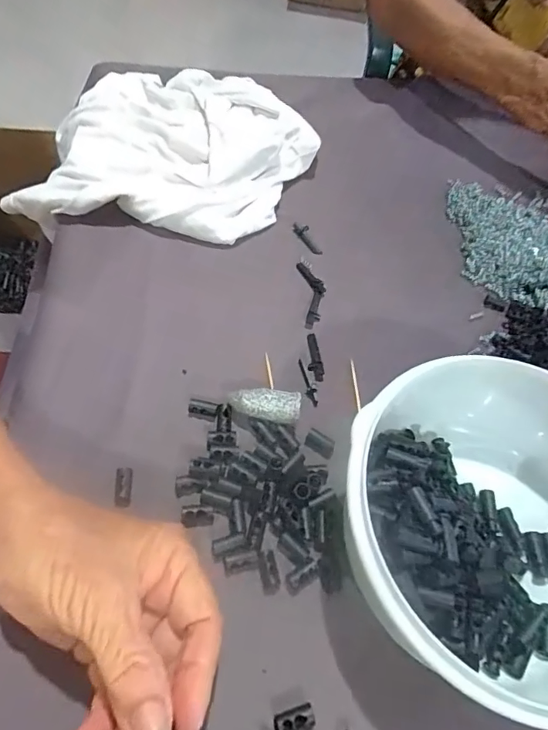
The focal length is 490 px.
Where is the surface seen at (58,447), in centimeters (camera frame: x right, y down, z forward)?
(-13.0, 4.9, 30.0)

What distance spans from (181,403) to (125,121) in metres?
0.270

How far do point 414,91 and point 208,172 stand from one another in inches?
11.50

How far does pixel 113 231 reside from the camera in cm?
39.3

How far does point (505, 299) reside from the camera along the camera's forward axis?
1.278 feet

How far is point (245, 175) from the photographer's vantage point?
1.360ft

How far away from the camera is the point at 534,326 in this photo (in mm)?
369

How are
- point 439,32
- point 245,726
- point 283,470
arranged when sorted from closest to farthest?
point 245,726
point 283,470
point 439,32

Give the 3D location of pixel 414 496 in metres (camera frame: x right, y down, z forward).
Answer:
(0.072, 0.066, 0.256)

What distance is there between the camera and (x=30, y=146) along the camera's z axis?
2.495 feet

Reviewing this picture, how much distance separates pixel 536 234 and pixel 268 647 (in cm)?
37.7

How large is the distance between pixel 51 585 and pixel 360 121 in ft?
1.638

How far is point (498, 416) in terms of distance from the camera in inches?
11.95

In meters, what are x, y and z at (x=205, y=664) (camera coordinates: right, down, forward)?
(-0.029, 0.124, 0.214)

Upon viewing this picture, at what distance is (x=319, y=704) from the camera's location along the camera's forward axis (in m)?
0.256

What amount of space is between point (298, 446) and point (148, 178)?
0.263 metres

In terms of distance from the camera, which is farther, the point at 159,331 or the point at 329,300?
the point at 329,300

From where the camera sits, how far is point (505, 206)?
0.441m

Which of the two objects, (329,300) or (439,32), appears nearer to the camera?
(329,300)

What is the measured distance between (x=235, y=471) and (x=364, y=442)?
91mm

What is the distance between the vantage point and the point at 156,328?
34.9 cm

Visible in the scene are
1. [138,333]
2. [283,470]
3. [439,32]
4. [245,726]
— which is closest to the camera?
[245,726]

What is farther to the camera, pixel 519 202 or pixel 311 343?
pixel 519 202
